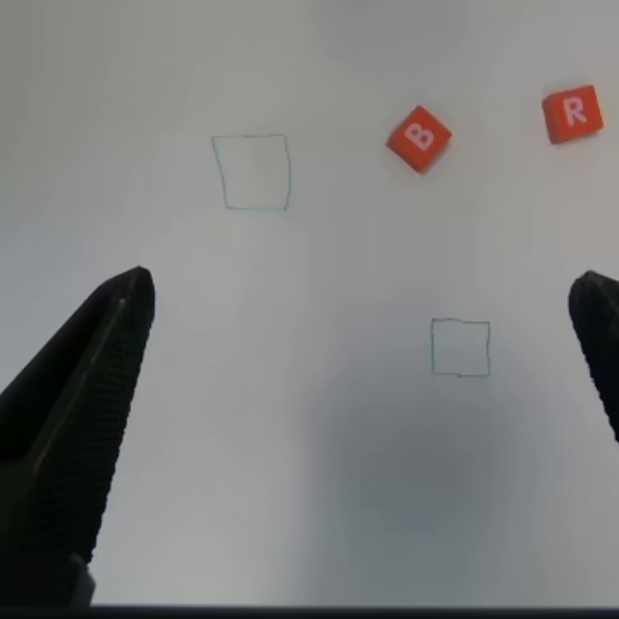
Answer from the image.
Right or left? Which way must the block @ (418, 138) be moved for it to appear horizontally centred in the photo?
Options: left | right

left

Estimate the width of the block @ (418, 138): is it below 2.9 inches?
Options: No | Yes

Yes

